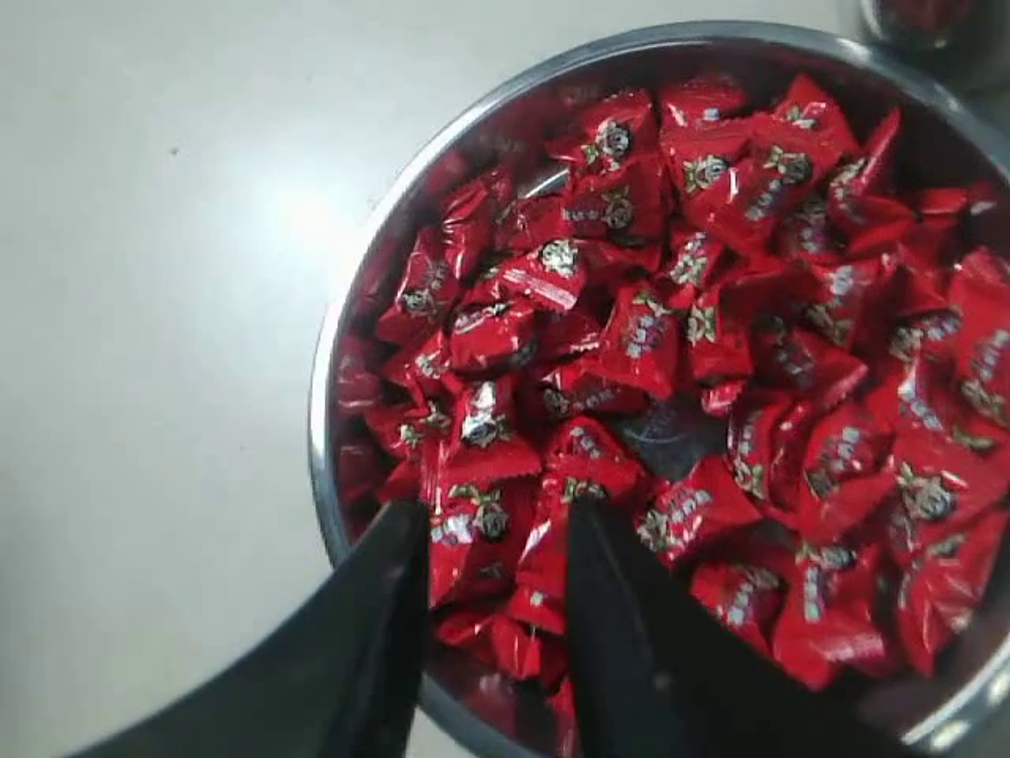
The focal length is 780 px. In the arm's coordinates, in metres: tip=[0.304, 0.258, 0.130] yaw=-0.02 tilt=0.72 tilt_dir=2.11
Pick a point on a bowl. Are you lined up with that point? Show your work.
Bowl: pixel (496, 717)
Going straight down, the gripper lands at: (667, 548)
Offset right in the image ≈ -0.047 m
Offset up in the image ≈ -0.048 m
Image right, in the arm's axes = (cos(yaw), sin(yaw)) = (cos(-0.02), sin(-0.02)) = (1.000, -0.020)
Image up, in the arm's axes = (-sin(yaw), cos(yaw)) = (0.020, 1.000)
Move = offset right × image right + offset up × image up = -0.047 × (1.000, -0.020) + (-0.048) × (0.020, 1.000) = (-0.048, -0.047) m
Goal = tip + move = (0.304, 0.258) + (-0.048, -0.047) = (0.256, 0.211) m
Length of the move = √((-0.048)² + (-0.047)²) = 0.067 m
Lined up (within 0.02 m)? 0.067 ≥ 0.02, so no
